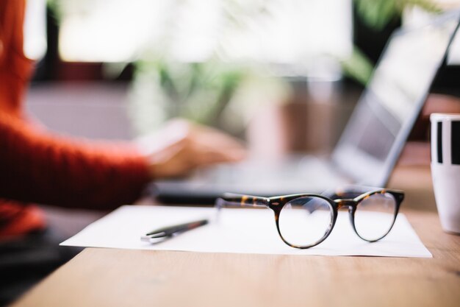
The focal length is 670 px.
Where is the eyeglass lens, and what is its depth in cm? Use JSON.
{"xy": [305, 220], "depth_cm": 68.4}
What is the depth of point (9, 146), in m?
0.873
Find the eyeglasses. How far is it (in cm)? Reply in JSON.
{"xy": [324, 213], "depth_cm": 63.2}
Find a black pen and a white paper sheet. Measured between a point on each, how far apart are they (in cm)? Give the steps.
Black pen: pixel (173, 230), depth ≈ 63.0 cm
White paper sheet: pixel (237, 235), depth ≈ 64.3 cm
Gap across the image ≈ 6.1 cm
Depth gap = 64.3 − 63.0 = 1.3 cm
Total distance = √(gap across the image² + depth gap²) = √(6.1² + 1.3²) = 6.2 cm
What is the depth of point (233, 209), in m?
0.755
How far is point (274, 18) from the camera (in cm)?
126.8
